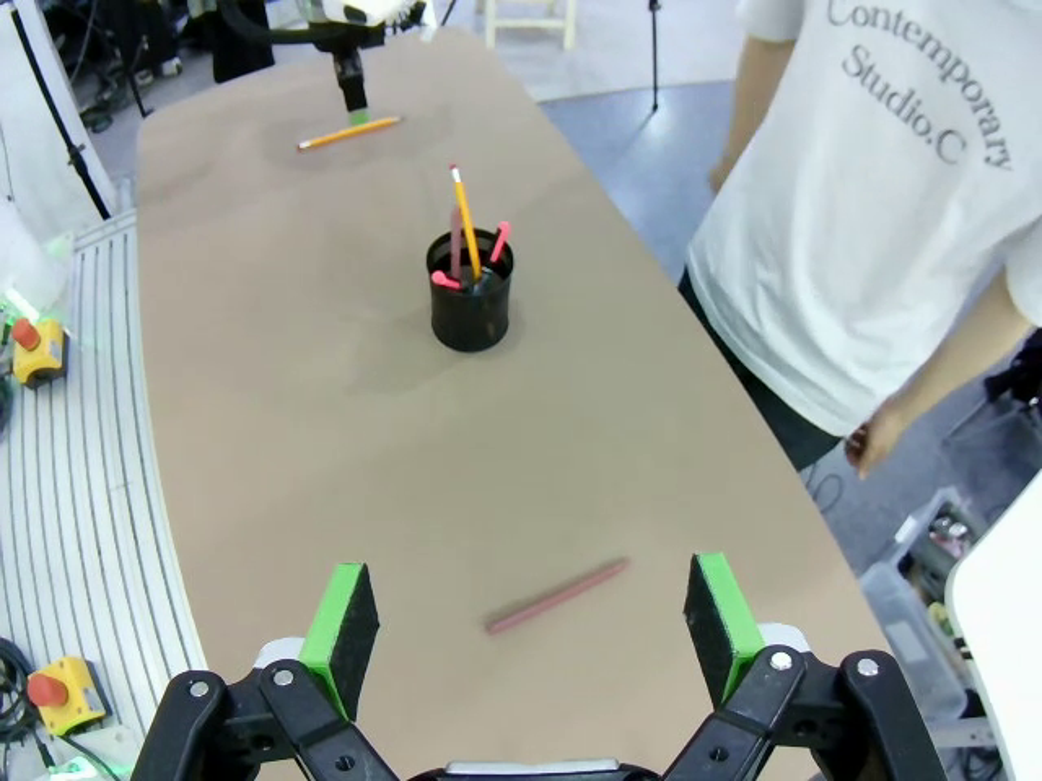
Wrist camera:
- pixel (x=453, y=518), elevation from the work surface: 0.0 centimeters
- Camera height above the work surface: 51.8 centimeters
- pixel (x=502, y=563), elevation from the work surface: 0.0 centimeters
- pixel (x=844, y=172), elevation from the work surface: 20.7 centimeters
